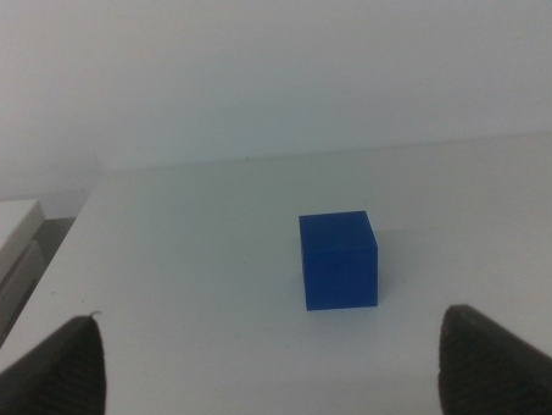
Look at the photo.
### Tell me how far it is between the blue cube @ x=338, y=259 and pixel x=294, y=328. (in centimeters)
5.9 centimeters

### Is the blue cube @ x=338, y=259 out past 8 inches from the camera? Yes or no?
yes

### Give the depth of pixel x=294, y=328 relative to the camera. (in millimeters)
387 millimeters

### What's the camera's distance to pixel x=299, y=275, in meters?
0.439 meters

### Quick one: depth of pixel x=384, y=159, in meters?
0.605 meters

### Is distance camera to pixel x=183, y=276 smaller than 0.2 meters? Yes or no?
no

